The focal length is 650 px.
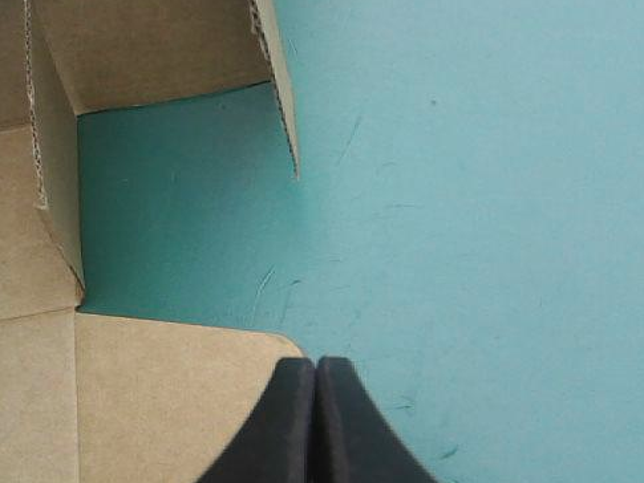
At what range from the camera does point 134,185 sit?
306 mm

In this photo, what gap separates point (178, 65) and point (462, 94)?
13.5cm

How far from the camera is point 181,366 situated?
274 mm

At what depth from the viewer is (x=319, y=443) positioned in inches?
3.84

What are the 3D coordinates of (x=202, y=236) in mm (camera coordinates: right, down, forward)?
(-54, -2, 295)

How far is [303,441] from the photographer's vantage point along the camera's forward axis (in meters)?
0.09

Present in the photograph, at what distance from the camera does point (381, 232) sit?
0.29m

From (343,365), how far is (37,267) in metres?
0.22

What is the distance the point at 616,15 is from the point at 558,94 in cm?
5.3

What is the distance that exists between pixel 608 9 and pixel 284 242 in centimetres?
19.3

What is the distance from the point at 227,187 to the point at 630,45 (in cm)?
20.0

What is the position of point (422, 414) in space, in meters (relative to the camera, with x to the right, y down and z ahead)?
(0.040, 0.069, 0.264)

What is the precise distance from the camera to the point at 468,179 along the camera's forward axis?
0.30 metres

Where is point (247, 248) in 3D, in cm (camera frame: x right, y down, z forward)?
(-3.3, 0.3, 29.2)

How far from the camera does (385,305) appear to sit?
0.916ft

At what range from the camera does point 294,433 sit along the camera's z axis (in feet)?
0.30

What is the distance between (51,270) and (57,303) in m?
0.02

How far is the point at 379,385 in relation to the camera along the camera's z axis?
0.881 ft

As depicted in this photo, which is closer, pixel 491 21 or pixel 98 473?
pixel 98 473
